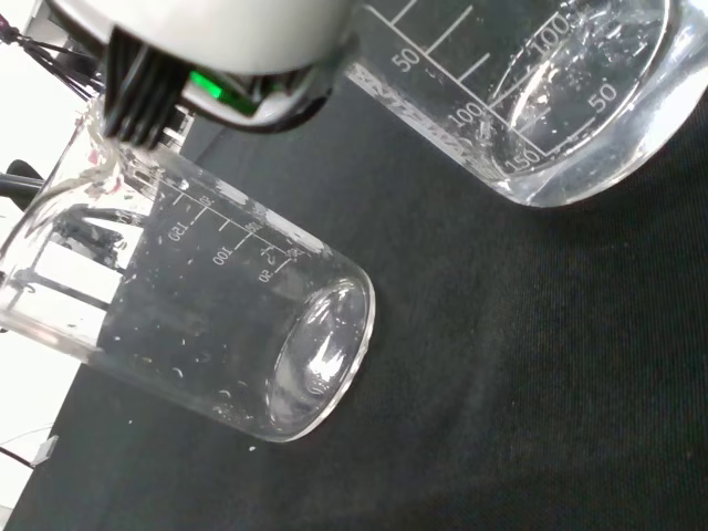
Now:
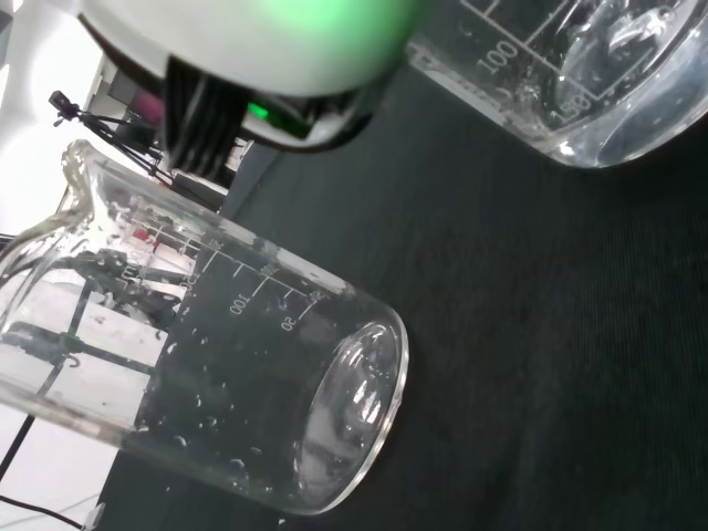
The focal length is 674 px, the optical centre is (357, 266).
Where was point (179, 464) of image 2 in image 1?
[172, 392]
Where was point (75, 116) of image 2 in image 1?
[15, 40]
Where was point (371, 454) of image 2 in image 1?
[339, 391]
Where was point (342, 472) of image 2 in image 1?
[312, 406]
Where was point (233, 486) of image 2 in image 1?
[218, 413]
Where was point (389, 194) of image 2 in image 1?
[359, 162]
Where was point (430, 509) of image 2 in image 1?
[390, 436]
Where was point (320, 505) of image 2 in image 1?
[291, 433]
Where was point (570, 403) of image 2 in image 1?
[511, 354]
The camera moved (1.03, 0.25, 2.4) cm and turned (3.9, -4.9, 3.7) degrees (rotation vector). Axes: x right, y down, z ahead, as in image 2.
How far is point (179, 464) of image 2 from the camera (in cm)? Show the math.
Match in image 1: (172, 392)
Lens distortion: small
With the camera's turn undone = (172, 392) rotated by (-3.9, 4.9, -3.7) degrees = (240, 447)
Parallax in x = 240 − 179 = 61 px
Pixels from centre = 240 − 357 = -117 px
Depth = (focal length × move right − pixels from centre × move ahead) ÷ parallax = (674 × 1.03 − (-117) × 2.4) ÷ 61 = (694.22 − (-280.8)) ÷ 61 = 975.02 ÷ 61 = 16.0 cm
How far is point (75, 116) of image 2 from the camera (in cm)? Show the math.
Match in image 1: (15, 40)
Lens distortion: small
With the camera's turn undone = (15, 40) rotated by (-3.9, 4.9, -3.7) degrees = (79, 117)
Parallax in x = 79 − 75 = 4 px, too small to triangulate
Depth ≈ 485.4 cm
